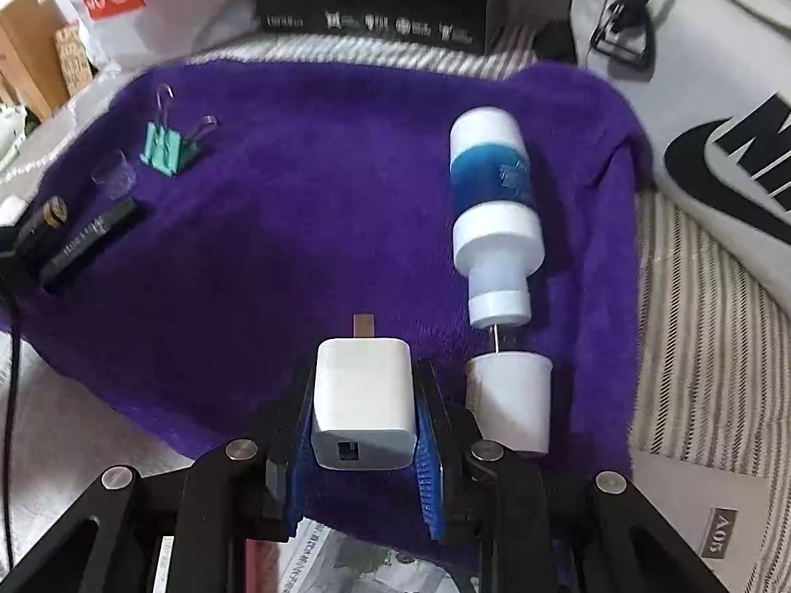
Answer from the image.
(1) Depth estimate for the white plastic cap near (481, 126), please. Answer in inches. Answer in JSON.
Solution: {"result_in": 6.7}
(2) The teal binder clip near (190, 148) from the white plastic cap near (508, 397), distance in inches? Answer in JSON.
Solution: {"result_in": 8.8}
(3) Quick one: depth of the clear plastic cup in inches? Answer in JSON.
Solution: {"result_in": 9.1}
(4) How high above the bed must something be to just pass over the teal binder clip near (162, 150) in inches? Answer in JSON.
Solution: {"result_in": 1.0}
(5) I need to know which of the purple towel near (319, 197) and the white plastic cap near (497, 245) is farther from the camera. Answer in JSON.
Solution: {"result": "purple towel"}
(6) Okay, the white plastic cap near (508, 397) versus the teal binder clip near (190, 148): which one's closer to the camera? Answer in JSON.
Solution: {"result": "white plastic cap"}
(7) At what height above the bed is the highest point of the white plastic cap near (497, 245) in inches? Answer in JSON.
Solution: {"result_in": 1.6}
